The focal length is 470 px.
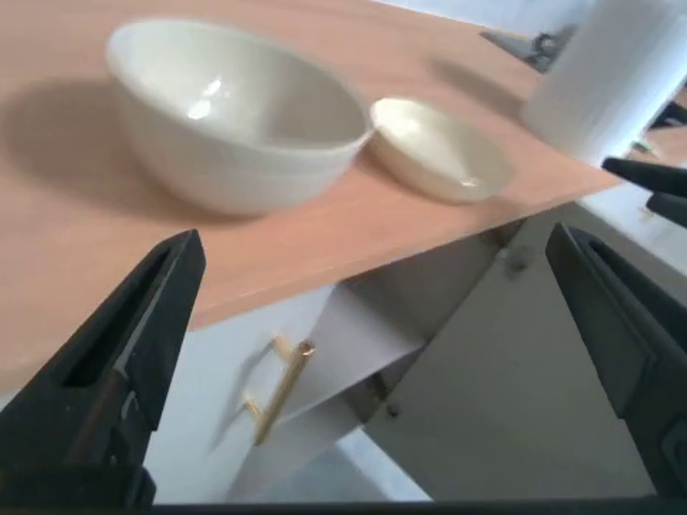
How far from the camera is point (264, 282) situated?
0.230 m

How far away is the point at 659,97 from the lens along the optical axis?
1.906 feet

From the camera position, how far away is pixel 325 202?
1.015 feet

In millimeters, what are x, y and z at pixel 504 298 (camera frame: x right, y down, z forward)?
(234, 59, 678)

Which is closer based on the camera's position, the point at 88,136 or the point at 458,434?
the point at 88,136

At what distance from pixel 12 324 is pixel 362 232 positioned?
0.193 m

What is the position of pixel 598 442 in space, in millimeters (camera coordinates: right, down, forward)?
(368, 267, 662)

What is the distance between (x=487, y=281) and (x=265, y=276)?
52.0 cm

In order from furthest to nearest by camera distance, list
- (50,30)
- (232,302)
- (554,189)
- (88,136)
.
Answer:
(554,189) → (50,30) → (88,136) → (232,302)

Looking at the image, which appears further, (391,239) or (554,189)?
(554,189)

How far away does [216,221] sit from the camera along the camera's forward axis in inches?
9.90

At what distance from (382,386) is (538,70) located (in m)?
0.758

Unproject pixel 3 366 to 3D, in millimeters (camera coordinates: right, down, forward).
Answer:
(-112, 36, 151)

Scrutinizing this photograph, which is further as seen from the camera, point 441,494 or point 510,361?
point 441,494

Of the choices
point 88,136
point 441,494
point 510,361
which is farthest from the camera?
point 441,494

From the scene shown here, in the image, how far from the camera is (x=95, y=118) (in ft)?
0.917

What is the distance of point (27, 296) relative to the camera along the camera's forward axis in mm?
173

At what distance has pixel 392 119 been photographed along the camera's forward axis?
17.86 inches

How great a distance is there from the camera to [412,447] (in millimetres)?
881

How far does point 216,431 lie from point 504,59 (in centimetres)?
94.6

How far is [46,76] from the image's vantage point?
0.293m

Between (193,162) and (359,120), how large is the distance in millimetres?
113

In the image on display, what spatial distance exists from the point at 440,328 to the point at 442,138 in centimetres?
37.9
